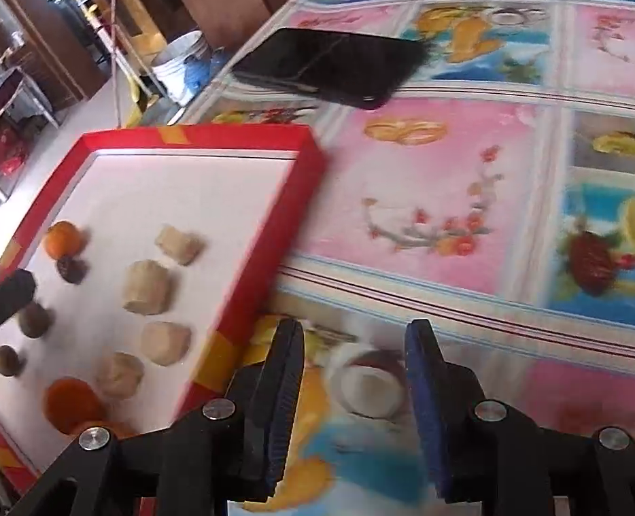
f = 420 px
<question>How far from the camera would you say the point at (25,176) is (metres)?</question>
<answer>2.791 metres</answer>
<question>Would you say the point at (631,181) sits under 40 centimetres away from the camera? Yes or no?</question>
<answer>Yes</answer>
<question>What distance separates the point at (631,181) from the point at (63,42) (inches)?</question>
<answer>151.9 inches</answer>
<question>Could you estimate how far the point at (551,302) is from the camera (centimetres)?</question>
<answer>15.3 centimetres</answer>
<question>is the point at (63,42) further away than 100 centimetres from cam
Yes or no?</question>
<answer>Yes</answer>
